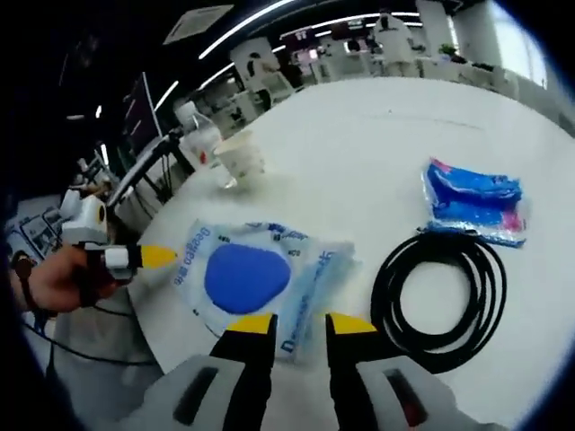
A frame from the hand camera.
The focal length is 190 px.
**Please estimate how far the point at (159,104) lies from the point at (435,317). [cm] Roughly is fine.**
~566 centimetres

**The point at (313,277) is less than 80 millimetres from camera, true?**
No

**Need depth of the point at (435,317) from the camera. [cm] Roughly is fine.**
~10 centimetres

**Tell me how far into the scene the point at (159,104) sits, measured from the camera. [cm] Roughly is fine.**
~317 centimetres

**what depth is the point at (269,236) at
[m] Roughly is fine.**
~0.21 metres

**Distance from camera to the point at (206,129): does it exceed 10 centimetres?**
Yes

